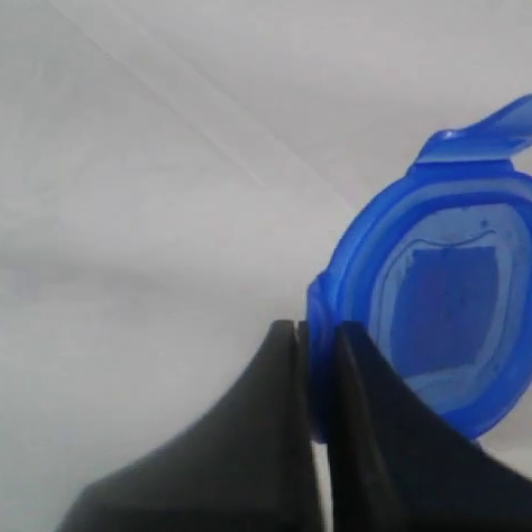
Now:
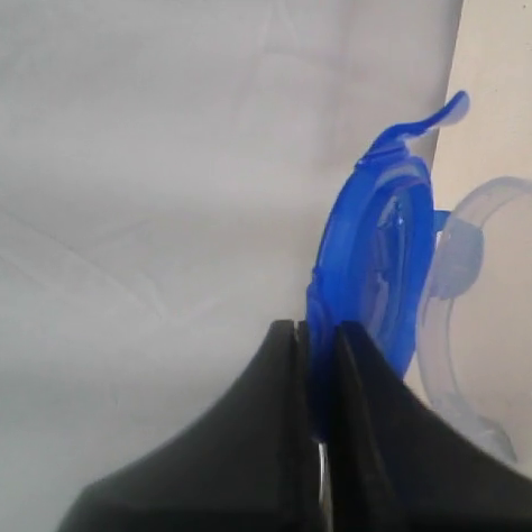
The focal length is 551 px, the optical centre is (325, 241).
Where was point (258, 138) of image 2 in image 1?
[518, 25]
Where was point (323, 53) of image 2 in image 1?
out of view
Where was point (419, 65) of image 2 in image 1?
out of view
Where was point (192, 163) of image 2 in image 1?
[435, 53]
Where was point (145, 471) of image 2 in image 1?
on the gripper
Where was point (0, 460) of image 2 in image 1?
[198, 372]
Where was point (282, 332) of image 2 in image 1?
on the gripper
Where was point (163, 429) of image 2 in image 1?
hidden
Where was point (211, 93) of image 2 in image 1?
out of view
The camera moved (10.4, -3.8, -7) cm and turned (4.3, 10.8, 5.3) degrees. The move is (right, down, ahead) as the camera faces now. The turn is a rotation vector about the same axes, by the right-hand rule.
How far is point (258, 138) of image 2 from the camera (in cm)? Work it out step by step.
Match in image 1: (518, 25)
Lens distortion: small
Corrected for the turn = (518, 25) rotated by (-4.3, -10.8, -5.3) degrees = (387, 68)
Shift in x = 387 - 258 = 129 px
Pixels from centre = 387 - 325 = 62 px
Depth = (focal length * move right - pixels from centre * move ahead) / shift = (551 * 10.4 - 62 * (-7)) / 129 = (5730.4 - (-434)) / 129 = 6164.4 / 129 = 47.8 cm
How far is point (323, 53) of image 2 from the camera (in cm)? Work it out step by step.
Match in image 1: out of view, so can't triangulate
Estimated depth ~ 49.1 cm
